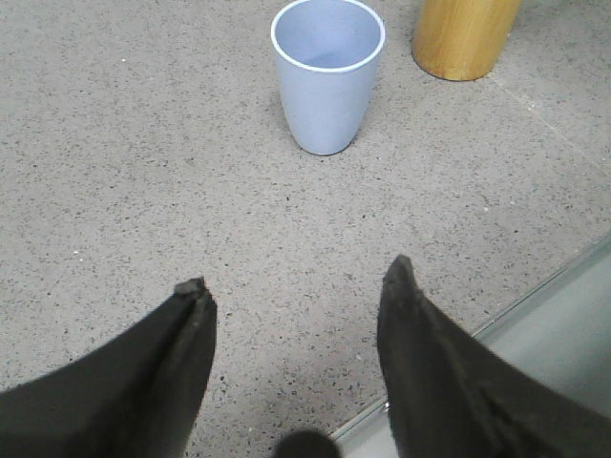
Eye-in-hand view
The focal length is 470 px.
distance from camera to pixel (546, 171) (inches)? 15.3
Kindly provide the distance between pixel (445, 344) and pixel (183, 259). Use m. 0.287
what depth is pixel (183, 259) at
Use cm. 34.8
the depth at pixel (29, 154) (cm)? 40.1
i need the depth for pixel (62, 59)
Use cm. 46.2
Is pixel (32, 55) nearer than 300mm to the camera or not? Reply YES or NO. NO.
